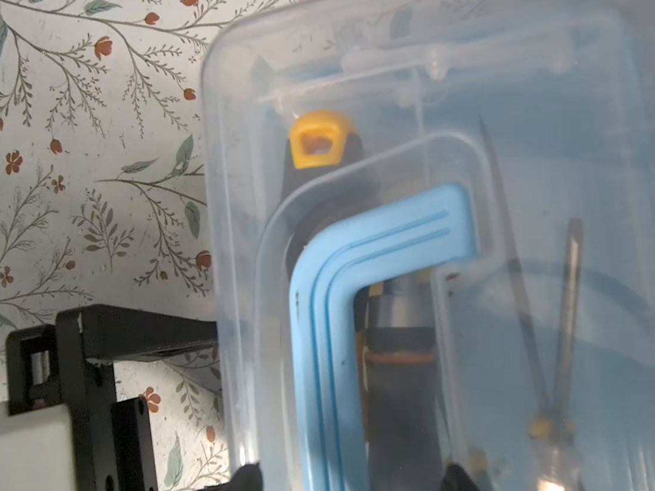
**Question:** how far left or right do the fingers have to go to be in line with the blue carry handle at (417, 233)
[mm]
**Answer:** 19 mm to the right

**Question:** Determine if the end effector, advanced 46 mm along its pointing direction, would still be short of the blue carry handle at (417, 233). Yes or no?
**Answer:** No

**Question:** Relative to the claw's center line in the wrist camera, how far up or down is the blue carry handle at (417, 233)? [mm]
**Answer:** 46 mm up

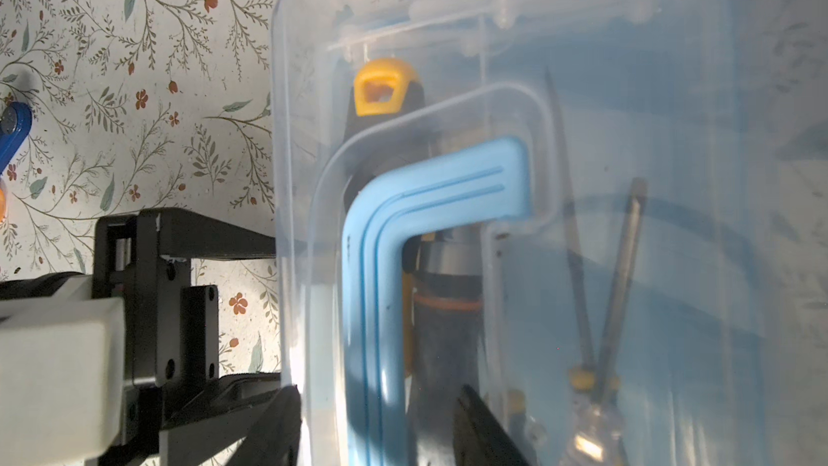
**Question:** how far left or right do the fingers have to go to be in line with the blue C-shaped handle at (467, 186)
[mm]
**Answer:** 24 mm to the right

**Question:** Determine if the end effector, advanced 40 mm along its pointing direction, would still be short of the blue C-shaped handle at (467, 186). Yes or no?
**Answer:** No

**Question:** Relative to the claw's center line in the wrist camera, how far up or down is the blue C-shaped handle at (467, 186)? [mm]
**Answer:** 54 mm up

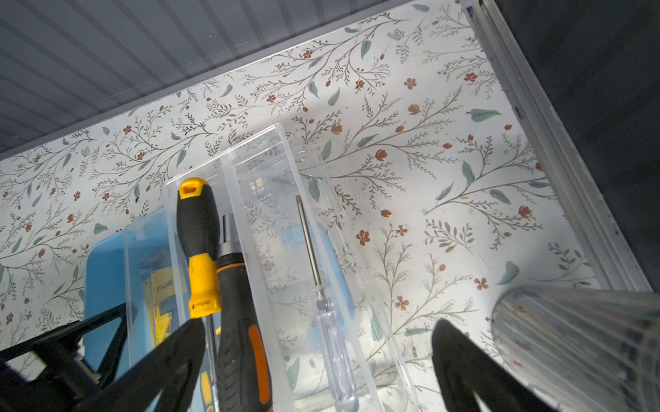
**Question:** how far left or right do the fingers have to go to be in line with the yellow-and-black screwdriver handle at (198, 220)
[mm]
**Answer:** 98 mm to the left

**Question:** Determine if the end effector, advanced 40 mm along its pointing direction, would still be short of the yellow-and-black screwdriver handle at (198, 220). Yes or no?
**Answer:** Yes

